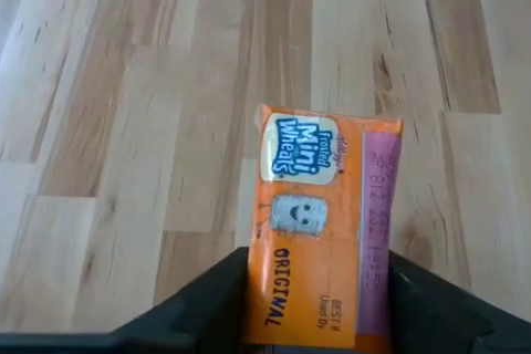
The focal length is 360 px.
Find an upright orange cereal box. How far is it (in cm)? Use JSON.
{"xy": [321, 239], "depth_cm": 8.8}
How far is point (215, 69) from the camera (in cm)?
25.5
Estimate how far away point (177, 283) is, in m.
0.207
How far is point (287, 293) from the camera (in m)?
0.084
